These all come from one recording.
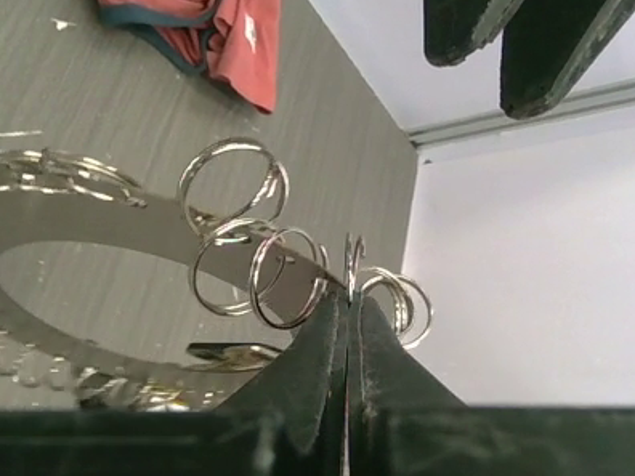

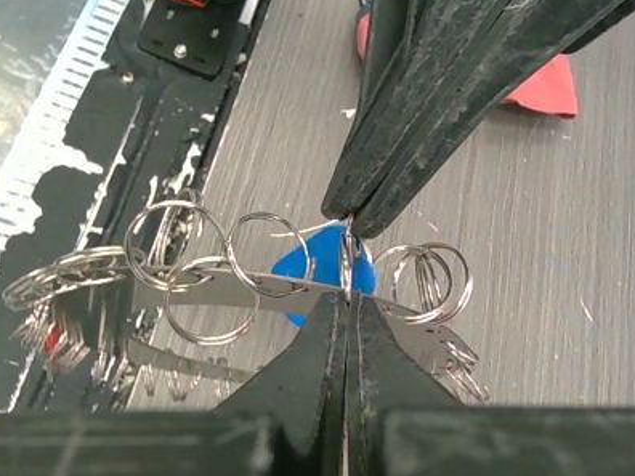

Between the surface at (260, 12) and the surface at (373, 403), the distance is 0.550 m.
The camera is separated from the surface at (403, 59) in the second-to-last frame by 0.977 m.
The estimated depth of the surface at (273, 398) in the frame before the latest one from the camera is 0.086 m.
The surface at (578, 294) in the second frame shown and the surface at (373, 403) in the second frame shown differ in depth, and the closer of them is the surface at (373, 403) in the second frame shown.
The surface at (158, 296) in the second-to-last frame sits 0.573 m from the camera.
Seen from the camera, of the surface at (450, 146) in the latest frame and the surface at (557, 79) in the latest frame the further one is the surface at (557, 79) in the latest frame.
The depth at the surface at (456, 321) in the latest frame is 0.539 m.
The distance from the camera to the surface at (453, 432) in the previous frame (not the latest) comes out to 0.034 m.
